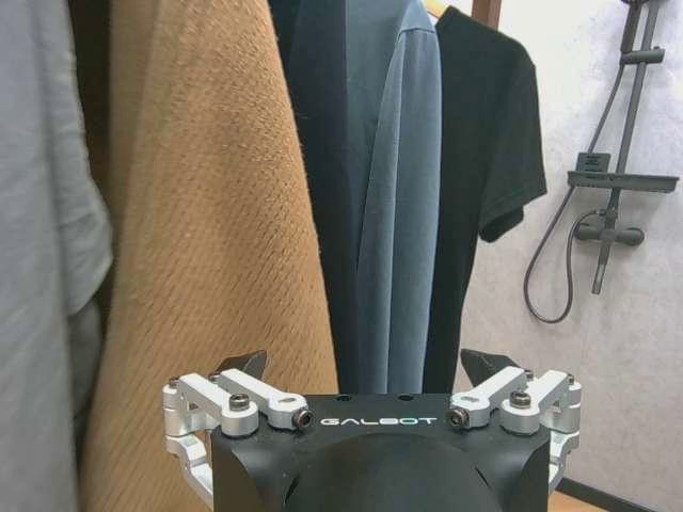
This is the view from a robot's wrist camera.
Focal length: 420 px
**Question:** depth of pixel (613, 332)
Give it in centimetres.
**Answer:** 138.5 cm

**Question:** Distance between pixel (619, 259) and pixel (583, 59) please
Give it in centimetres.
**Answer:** 65.9 cm

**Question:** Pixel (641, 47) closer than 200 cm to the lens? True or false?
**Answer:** True

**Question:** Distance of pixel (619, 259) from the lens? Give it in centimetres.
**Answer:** 135.5 cm

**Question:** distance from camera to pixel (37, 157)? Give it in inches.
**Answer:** 7.8 in

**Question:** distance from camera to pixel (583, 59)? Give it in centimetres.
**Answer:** 134.4 cm

